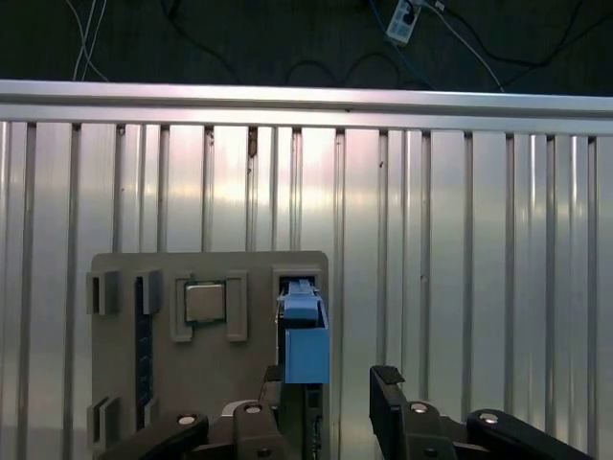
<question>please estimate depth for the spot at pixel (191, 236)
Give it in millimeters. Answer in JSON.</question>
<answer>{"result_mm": 341}</answer>
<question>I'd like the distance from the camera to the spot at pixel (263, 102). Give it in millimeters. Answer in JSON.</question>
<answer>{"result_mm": 346}</answer>
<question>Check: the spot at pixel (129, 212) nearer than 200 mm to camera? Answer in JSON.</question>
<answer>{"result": false}</answer>
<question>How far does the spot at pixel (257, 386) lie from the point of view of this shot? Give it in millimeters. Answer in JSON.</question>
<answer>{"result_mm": 331}</answer>
